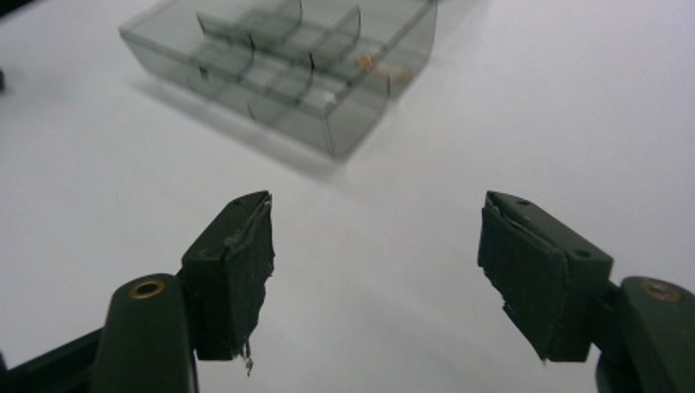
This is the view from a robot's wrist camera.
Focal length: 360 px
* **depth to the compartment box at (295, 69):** 0.266 m.
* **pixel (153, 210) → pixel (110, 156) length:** 0.066 m.
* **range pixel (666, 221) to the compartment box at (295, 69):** 0.239 m.
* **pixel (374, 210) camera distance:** 0.193 m.
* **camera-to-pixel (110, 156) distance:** 0.242 m.
